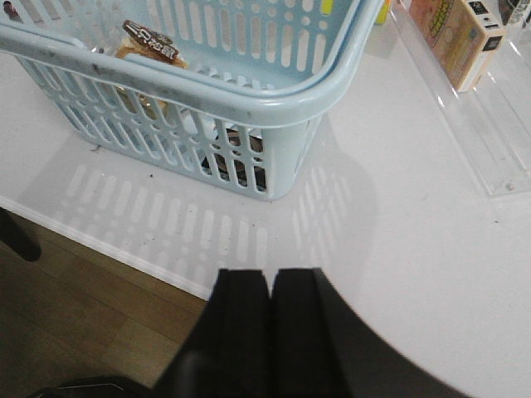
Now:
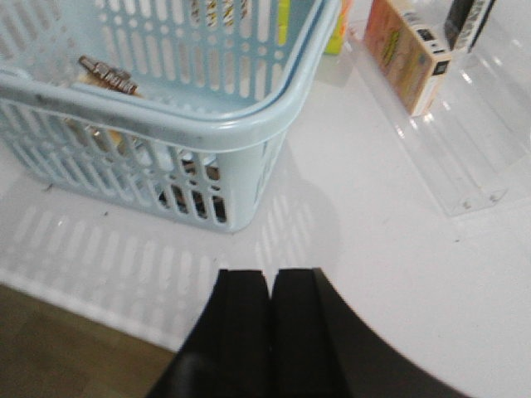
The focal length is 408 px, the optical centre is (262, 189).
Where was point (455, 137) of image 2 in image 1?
[501, 114]
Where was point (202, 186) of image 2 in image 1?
[245, 157]
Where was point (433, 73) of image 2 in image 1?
[484, 48]
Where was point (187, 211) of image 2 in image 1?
[228, 179]
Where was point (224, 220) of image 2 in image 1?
[264, 189]
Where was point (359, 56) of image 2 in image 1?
[405, 27]
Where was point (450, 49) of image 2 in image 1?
[504, 23]
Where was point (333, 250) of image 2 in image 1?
[367, 224]
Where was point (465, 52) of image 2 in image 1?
[519, 27]
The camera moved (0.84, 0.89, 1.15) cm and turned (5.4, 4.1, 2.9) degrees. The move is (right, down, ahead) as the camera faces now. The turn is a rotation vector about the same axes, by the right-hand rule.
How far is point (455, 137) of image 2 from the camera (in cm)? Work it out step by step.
In image 1: (501, 114)
Lens distortion: small
Without the rotation = (501, 114) rotated by (-5.4, -4.1, -2.9) degrees = (458, 145)
Shift in y = 145 - 137 = 8 px, too small to triangulate
Depth by eye ≈ 49.5 cm
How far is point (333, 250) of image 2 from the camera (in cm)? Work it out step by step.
In image 1: (367, 224)
Lens distortion: small
Without the rotation = (367, 224) rotated by (-5.4, -4.1, -2.9) degrees = (340, 258)
Shift in y = 258 - 250 = 8 px, too small to triangulate
Depth by eye ≈ 40.5 cm
